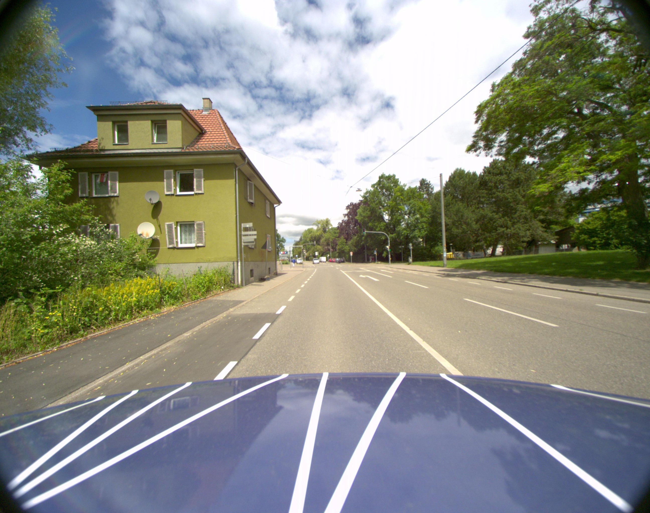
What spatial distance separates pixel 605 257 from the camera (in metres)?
17.5

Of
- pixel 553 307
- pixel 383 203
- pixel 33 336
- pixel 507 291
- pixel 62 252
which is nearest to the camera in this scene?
pixel 33 336

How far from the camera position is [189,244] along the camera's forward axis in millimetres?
12146

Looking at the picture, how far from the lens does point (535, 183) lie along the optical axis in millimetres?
12130

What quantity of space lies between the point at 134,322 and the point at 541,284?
16.0 m

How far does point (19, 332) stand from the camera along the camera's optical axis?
3938 millimetres

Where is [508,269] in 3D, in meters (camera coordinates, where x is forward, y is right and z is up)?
(17.40, 13.93, -0.78)

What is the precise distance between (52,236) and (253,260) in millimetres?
9354

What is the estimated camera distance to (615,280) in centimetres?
1006

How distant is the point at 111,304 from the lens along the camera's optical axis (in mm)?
5493

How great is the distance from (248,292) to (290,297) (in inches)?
107

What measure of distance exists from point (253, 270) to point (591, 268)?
66.8 ft

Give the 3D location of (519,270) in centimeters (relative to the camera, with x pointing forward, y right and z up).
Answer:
(1600, 1356, -79)

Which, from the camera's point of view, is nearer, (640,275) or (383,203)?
(640,275)

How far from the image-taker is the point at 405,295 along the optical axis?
362 inches

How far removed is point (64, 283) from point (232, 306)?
4.10 m

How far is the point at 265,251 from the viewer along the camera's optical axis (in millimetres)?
17322

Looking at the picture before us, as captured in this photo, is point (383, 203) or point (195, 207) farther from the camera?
point (383, 203)

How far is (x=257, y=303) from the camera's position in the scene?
28.6 feet

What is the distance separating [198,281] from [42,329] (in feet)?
16.3

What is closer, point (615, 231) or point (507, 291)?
point (507, 291)

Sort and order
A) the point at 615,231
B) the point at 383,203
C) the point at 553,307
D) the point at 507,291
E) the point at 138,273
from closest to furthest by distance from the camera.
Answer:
1. the point at 553,307
2. the point at 138,273
3. the point at 507,291
4. the point at 615,231
5. the point at 383,203

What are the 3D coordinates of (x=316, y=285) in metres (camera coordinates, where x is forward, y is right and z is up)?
(13.74, -0.59, -1.58)
